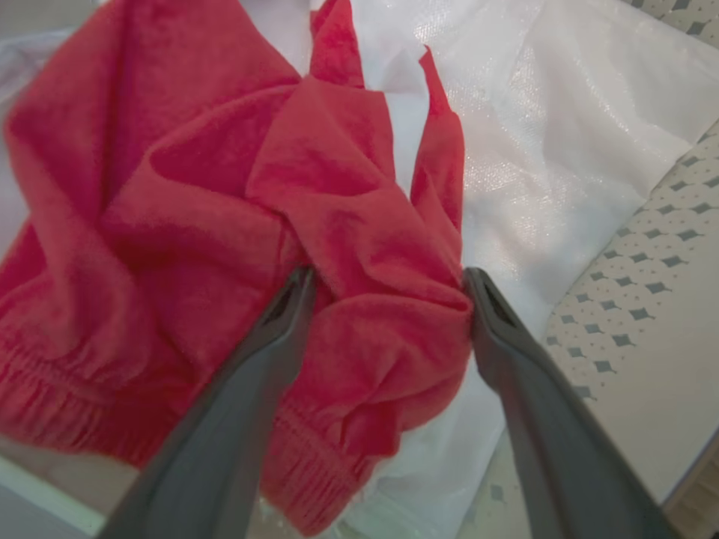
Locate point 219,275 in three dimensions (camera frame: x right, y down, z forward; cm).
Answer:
(-4.1, 0.2, 11.1)

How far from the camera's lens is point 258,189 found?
110mm

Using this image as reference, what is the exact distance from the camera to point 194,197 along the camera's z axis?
0.105m

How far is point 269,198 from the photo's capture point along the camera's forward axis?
0.110m

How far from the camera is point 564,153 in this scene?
14.9 cm

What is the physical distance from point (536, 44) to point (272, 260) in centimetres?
14.5

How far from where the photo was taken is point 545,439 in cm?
6.5

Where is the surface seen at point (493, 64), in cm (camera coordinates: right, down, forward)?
(5.7, -8.8, 15.2)

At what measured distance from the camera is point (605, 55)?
145mm

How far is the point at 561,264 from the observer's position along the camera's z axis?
144 millimetres

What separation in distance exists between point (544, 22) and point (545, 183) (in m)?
0.071

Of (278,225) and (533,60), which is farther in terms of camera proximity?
(533,60)

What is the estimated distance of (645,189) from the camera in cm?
13.8

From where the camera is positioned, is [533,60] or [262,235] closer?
[262,235]

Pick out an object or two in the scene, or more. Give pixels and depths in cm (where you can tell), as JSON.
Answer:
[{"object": "red clothing", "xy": [200, 186]}, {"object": "basket", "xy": [685, 262]}, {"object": "white crinkly sheet", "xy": [574, 135], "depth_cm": 14.8}]

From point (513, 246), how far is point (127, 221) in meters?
0.135

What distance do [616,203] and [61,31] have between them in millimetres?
198
